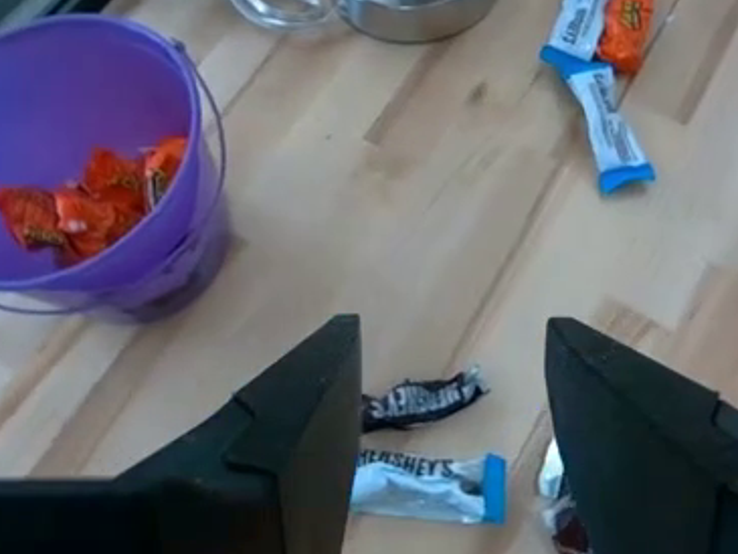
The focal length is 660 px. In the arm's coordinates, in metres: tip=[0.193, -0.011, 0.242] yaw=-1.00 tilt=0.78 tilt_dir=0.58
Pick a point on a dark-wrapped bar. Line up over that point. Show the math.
Dark-wrapped bar: at (425, 401)
Spot straight below the gripper: (422, 466)
Error right in the picture ≈ 0.003 m
Error up in the picture ≈ 0.032 m
Picture right, in the arm's axes = (cos(yaw), sin(yaw)) = (cos(-1.00), sin(-1.00)) = (0.540, -0.841)
Picture up, in the arm's axes = (-sin(yaw), cos(yaw)) = (0.841, 0.540)
Move = error right * picture right + error up * picture up = 0.003 * (0.540, -0.841) + 0.032 * (0.841, 0.540) = (0.029, 0.015) m
Target = tip + move = (0.193, -0.011) + (0.029, 0.015) = (0.222, 0.004) m
Length of the move = sqrt(0.029^2 + 0.015^2) = 0.033 m
Lined up already (within 0.02 m)? 0.033 >= 0.02, so no
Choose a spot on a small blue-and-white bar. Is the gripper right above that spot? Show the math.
Small blue-and-white bar: at (429, 486)
Spot straight below the gripper: (422, 466)
Error right in the picture ≈ 0.003 m
Error up in the picture ≈ -0.009 m
Picture right, in the arm's axes = (cos(yaw), sin(yaw)) = (cos(-1.00), sin(-1.00)) = (0.540, -0.841)
Picture up, in the arm's axes = (-sin(yaw), cos(yaw)) = (0.841, 0.540)
Move = error right * picture right + error up * picture up = 0.003 * (0.540, -0.841) + (-0.009) * (0.841, 0.540) = (-0.006, -0.007) m
Target = tip + move = (0.193, -0.011) + (-0.006, -0.007) = (0.187, -0.018) m
Length of the move = sqrt((-0.006)^2 + (-0.007)^2) = 0.009 m
Lined up (within 0.02 m)? 0.009 < 0.02, so yes
